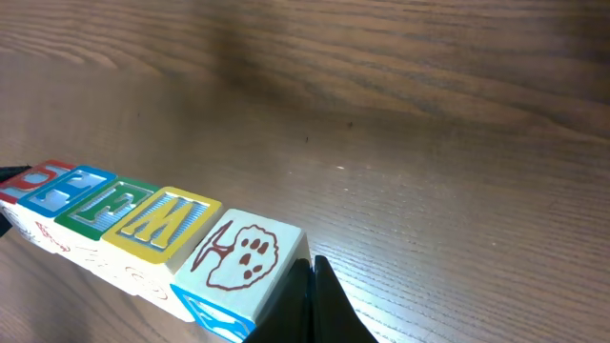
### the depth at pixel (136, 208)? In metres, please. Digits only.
0.115

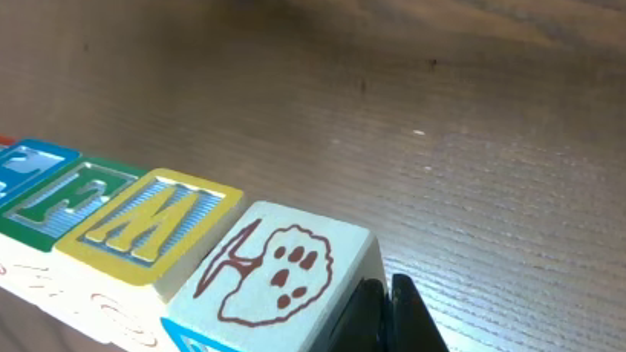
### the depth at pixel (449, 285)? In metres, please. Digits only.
0.229

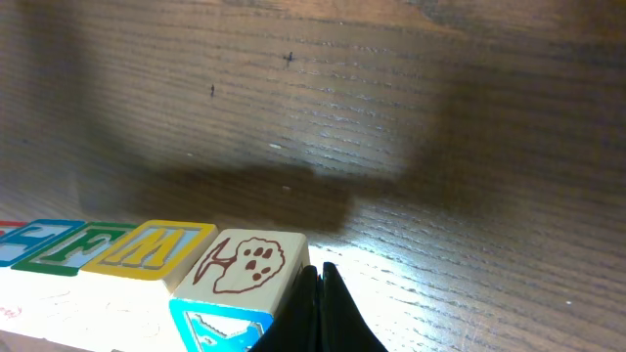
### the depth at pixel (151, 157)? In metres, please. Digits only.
0.154

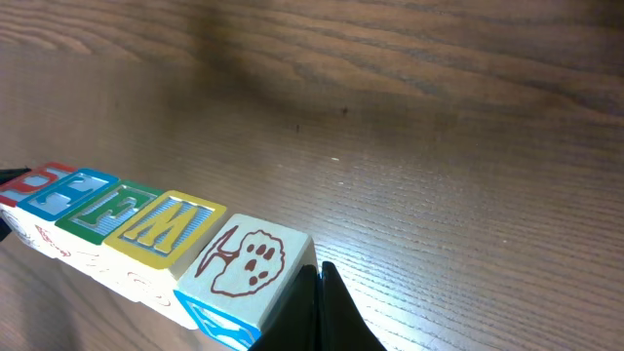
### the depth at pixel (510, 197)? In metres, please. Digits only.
0.184

